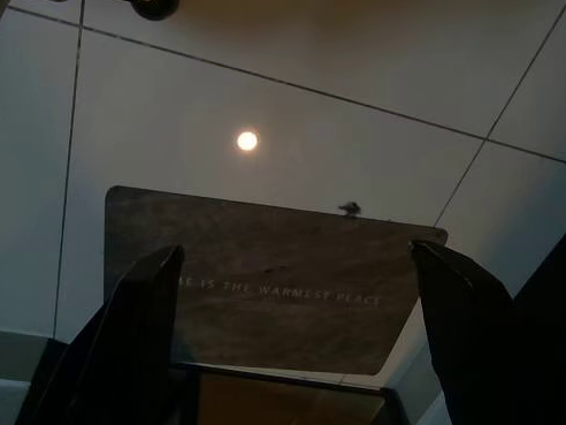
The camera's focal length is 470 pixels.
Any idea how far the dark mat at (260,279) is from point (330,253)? 12.9 centimetres
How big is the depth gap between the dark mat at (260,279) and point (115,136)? 16.6 centimetres
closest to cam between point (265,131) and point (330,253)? Point (265,131)
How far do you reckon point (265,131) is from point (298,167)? 7.8 centimetres
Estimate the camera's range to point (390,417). 97.9 centimetres
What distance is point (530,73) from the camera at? 65.2 centimetres
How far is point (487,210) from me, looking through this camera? 77.3 centimetres
